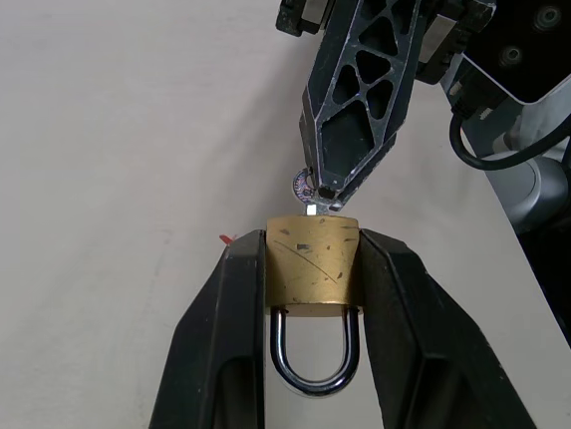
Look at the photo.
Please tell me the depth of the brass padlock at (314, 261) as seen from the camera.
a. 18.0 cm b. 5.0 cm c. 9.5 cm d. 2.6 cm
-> c
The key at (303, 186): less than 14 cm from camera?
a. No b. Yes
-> b
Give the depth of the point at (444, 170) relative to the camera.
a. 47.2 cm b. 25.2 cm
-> b
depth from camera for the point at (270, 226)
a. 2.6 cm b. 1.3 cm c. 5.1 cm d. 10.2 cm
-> d
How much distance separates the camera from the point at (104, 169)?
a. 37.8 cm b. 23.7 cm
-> b
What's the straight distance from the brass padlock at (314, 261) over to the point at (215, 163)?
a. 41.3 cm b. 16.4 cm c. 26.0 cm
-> b
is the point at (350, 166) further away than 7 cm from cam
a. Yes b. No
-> a
